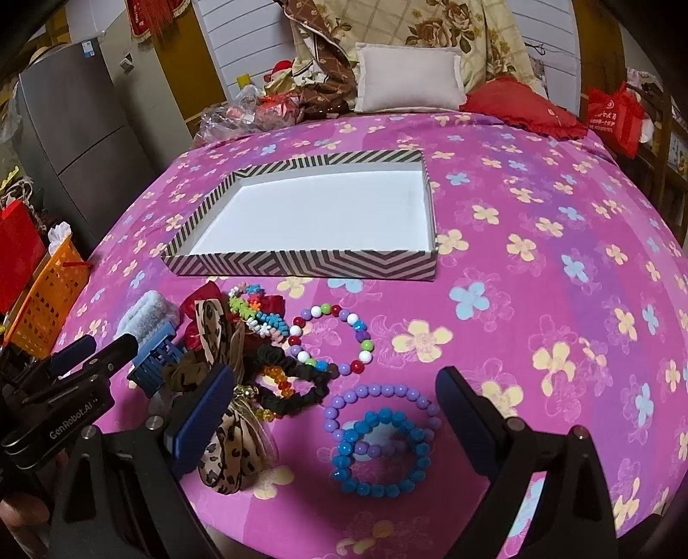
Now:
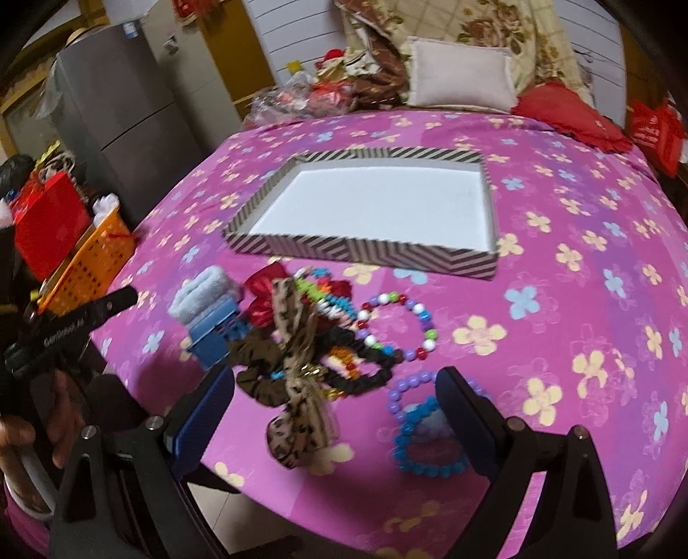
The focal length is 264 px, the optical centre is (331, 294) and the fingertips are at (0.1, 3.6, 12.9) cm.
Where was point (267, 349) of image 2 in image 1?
[197, 373]
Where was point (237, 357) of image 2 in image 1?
[170, 384]
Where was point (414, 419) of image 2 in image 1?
[351, 437]
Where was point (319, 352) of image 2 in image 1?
[251, 372]
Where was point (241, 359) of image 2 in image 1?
[173, 385]
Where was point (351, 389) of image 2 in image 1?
[281, 409]
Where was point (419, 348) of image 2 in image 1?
[355, 360]
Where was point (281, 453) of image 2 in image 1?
[213, 478]
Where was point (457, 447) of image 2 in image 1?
[404, 464]
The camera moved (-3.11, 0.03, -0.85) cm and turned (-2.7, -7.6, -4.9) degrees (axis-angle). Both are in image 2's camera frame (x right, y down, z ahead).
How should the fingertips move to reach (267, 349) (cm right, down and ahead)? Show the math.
Same point in image 1: (197, 373)
Lens distortion: too large to triangulate
Depth by eye ≈ 19.2 cm
Right of the camera ≈ -4.8 cm
Down from the camera ≈ 4.2 cm
From the fingertips = (right, down, depth) − fingertips = (-4.8, 4.2, 19.2) − (0.1, 3.6, 12.9) = (-4.9, 0.6, 6.3) cm
Between the fingers? no
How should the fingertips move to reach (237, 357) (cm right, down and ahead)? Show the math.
Same point in image 1: (170, 384)
Lens distortion: too large to triangulate
Depth by eye ≈ 19.1 cm
Right of the camera ≈ -7.3 cm
Down from the camera ≈ 4.9 cm
From the fingertips = (right, down, depth) − fingertips = (-7.3, 4.9, 19.1) − (0.1, 3.6, 12.9) = (-7.4, 1.3, 6.2) cm
Between the fingers? no
